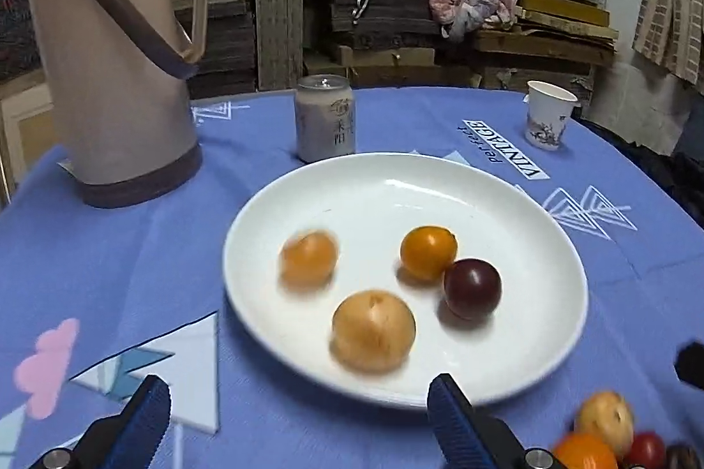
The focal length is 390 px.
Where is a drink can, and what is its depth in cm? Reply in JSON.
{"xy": [325, 116], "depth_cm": 37.0}
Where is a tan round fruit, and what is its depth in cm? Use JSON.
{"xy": [372, 330], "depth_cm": 19.7}
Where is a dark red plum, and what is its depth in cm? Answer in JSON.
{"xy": [472, 288], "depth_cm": 21.2}
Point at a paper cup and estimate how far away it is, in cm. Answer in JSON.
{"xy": [550, 115], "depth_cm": 41.0}
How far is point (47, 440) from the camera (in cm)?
19.2
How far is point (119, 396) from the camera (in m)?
0.218
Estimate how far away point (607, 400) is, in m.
0.161
